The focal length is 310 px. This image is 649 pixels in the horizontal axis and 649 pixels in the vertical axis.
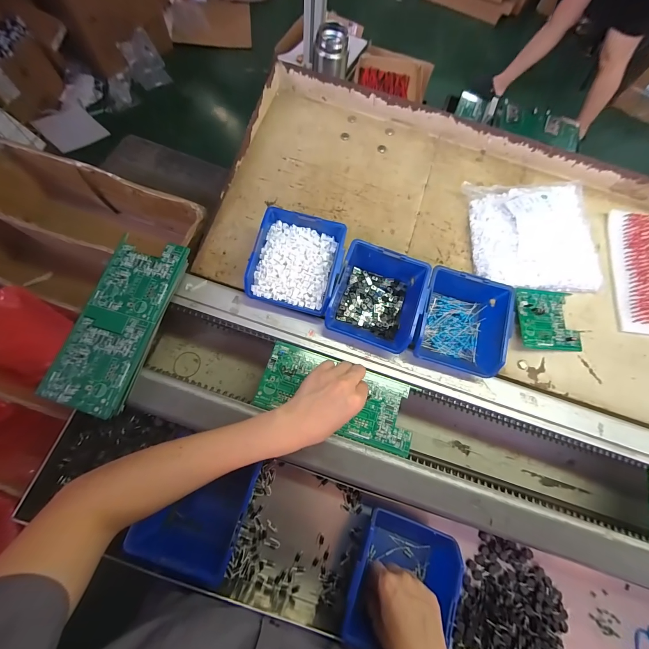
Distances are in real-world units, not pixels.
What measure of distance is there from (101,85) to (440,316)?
1620mm

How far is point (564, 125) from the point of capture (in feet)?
4.209

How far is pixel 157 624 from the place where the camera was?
0.263 m

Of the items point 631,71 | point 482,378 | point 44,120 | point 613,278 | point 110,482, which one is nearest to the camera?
point 110,482

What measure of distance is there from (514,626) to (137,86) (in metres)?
1.936

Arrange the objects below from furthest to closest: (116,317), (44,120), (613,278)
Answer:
(44,120), (613,278), (116,317)

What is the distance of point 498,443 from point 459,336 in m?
0.214

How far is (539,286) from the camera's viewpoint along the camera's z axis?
0.480 m

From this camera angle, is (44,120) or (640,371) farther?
(44,120)

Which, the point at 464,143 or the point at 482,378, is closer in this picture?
the point at 482,378

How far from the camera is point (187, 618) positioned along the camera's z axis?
0.267 m

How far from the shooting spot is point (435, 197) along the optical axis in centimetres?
52.6

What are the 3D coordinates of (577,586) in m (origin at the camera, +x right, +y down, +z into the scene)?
(0.346, 0.358, 0.419)

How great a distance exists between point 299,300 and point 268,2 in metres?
1.982

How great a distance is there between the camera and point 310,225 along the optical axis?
1.458 feet

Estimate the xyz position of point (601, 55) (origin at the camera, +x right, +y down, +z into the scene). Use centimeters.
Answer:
(114.2, -110.8, 126.4)

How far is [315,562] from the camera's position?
0.404 m

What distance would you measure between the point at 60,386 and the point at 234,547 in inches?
11.56

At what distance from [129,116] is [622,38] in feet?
6.533

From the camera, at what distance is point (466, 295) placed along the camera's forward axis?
47.0 centimetres

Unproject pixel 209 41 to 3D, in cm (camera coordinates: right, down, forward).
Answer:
(-53.0, -130.8, 141.9)

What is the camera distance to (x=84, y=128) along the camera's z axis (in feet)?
3.866

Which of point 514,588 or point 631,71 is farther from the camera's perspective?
point 631,71
